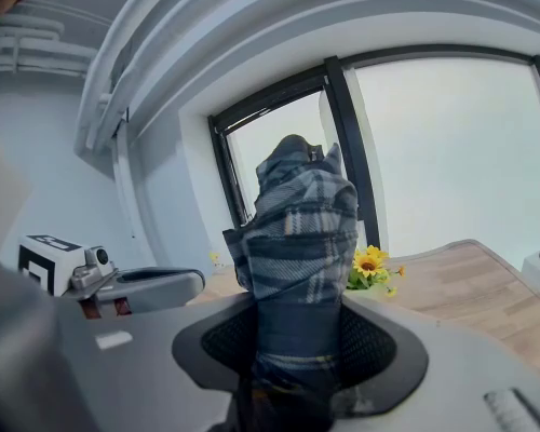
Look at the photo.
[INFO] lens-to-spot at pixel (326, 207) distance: 7.9 centimeters
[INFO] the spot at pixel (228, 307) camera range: 8.1 centimeters
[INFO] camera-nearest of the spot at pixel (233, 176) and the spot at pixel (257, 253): the spot at pixel (257, 253)
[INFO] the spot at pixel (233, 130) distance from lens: 105.9 centimeters
